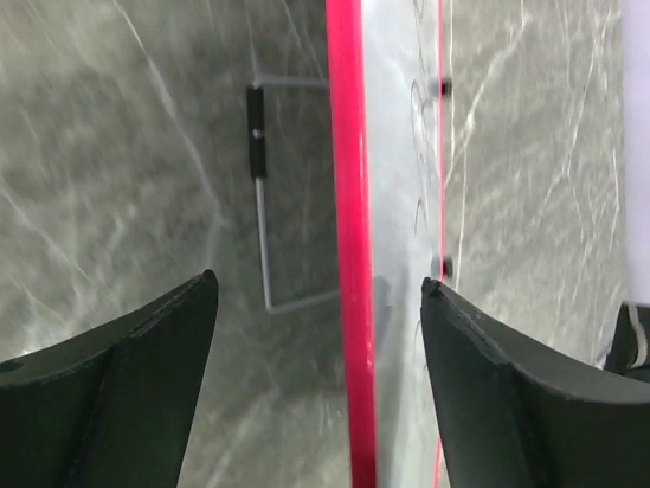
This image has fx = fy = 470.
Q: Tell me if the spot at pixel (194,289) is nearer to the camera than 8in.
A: yes
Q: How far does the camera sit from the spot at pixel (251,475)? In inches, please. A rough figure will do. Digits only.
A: 13
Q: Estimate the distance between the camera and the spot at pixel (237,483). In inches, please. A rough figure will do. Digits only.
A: 13
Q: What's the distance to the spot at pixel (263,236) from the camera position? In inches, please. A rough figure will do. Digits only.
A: 12
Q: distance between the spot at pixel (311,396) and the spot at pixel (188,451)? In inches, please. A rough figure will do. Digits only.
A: 4
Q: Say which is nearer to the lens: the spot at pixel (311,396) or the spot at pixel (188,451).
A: spot at pixel (188,451)
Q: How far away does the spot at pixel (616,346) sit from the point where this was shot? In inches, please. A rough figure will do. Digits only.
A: 11
